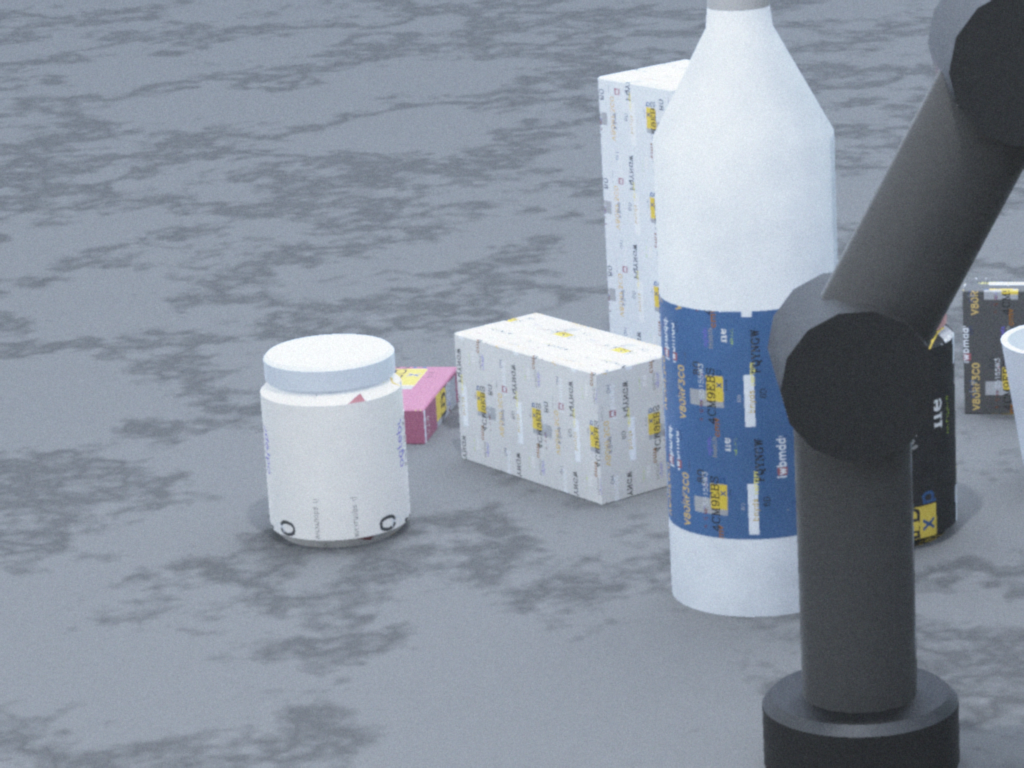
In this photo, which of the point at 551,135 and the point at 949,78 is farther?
the point at 551,135

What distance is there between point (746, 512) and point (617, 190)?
0.452m

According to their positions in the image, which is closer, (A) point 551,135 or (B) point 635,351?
(B) point 635,351

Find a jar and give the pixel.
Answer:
(334,441)

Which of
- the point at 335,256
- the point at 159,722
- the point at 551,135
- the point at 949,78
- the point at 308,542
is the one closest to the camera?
the point at 949,78

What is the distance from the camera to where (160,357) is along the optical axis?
2.179 metres

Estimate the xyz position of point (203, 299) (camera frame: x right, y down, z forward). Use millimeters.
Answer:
(-215, -59, 2325)

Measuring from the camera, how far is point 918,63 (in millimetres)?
3047

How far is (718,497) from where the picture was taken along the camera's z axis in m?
1.625

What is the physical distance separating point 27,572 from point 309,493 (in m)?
0.155

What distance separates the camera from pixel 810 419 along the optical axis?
1.365 metres

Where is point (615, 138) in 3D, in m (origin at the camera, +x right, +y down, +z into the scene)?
(0.063, -0.149, 2.024)

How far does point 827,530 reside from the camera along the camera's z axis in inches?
54.84

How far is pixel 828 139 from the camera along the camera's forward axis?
5.241 ft

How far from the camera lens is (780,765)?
4.661 feet

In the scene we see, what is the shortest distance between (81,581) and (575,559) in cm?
25.9

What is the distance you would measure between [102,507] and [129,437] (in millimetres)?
138

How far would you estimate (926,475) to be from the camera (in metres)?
1.713
